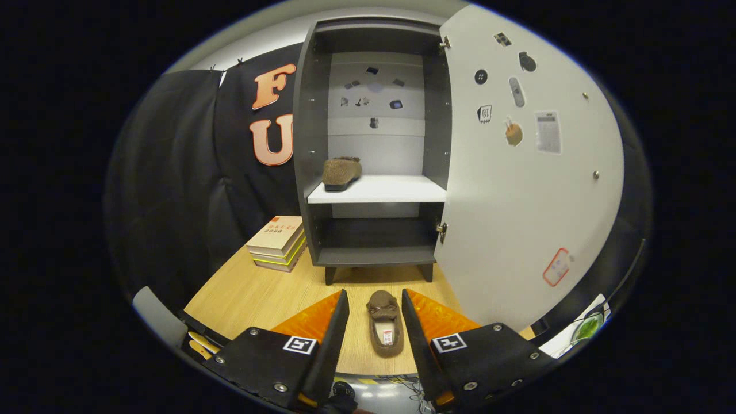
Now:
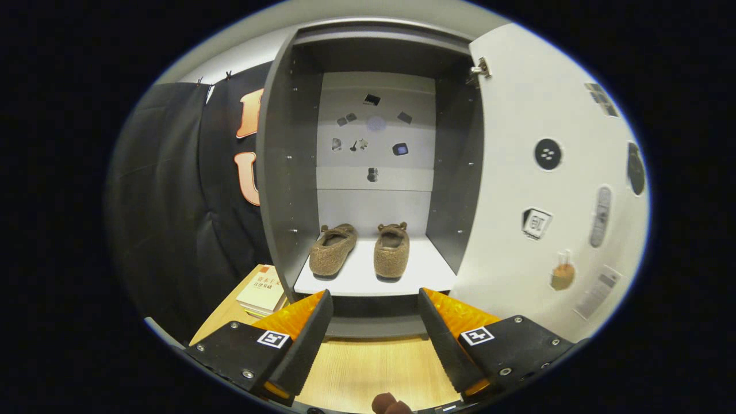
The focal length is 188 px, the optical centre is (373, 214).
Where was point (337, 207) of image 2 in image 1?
[344, 148]
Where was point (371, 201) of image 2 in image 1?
[373, 143]
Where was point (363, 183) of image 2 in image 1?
[366, 129]
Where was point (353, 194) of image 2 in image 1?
[358, 138]
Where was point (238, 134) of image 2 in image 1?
[253, 106]
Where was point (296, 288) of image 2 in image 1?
[310, 199]
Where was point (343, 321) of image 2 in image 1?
[350, 251]
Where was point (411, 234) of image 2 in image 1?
[409, 169]
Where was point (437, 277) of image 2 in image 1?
[431, 191]
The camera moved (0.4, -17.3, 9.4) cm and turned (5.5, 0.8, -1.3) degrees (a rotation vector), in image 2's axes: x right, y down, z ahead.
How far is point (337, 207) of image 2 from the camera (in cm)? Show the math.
In image 1: (344, 148)
Lens distortion: too large to triangulate
Depth by eye ≈ 55.1 cm
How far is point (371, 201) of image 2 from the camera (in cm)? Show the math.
In image 1: (373, 143)
Lens distortion: too large to triangulate
Depth by eye ≈ 54.9 cm
